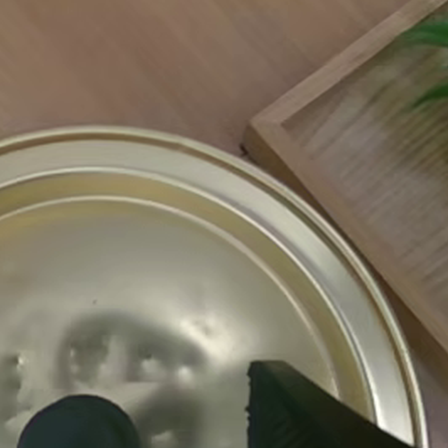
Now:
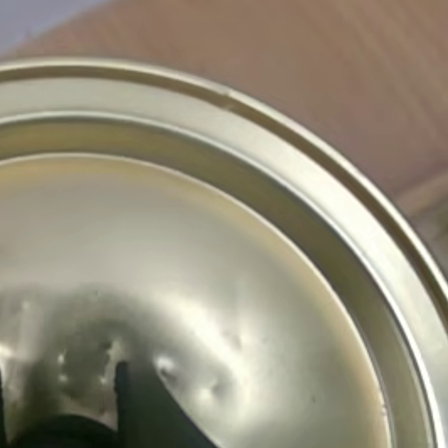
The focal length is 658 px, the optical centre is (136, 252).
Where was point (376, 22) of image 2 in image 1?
out of view
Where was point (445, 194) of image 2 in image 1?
[363, 61]
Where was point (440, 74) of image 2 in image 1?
out of view
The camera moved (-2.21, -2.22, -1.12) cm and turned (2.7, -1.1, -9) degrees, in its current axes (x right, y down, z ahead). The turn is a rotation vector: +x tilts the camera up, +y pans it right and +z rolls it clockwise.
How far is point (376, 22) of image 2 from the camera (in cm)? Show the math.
Match in image 1: out of view, so can't triangulate
Depth ≈ 29.6 cm
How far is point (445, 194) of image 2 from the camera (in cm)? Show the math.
Match in image 1: (363, 61)
Lens distortion: small
Corrected for the turn = (363, 61) rotated by (-2.7, 1.1, 9) degrees = (399, 131)
Parallax in y = 131 − 194 = -63 px
Pixels from centre = 131 − 252 = -121 px
Depth = (focal length × move down − pixels from centre × move ahead) / parallax = (658 × (-2.22) − (-121) × (-1.12)) / (-63) = (-1460.76 − 135.52) / (-63) = -1596.28 / (-63) = 25.3 cm
